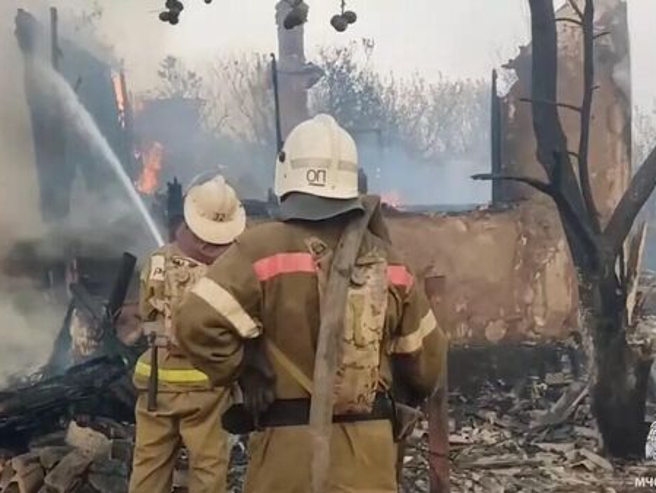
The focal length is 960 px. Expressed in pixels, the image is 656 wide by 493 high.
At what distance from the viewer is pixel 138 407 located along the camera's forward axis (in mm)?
4815

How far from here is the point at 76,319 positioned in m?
6.18

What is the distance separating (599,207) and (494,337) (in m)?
0.97

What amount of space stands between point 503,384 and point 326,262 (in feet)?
9.98

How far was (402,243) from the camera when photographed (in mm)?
5641

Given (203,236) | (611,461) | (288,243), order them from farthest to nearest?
(611,461), (203,236), (288,243)

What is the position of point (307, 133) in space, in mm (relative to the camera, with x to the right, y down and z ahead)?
(-67, -368, 3144)

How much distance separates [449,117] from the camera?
565 centimetres

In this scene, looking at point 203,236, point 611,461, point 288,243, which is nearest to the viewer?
point 288,243

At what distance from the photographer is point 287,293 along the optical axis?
2.96 m

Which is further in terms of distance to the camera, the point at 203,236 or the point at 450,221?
the point at 450,221

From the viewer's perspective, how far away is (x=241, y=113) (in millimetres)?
5704

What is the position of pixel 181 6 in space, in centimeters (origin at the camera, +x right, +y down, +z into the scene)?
(-84, -137, 548)

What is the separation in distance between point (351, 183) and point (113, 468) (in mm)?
3065

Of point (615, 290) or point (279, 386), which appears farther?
point (615, 290)

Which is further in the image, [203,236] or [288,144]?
[203,236]

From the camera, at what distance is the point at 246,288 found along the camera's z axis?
2.93 m

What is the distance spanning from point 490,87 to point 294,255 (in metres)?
3.01

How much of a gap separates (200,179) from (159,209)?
0.38 metres

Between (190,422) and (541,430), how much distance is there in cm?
215

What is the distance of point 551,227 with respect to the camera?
571 cm

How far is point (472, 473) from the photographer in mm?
5519

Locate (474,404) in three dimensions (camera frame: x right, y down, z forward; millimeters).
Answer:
(865, 935, 5739)
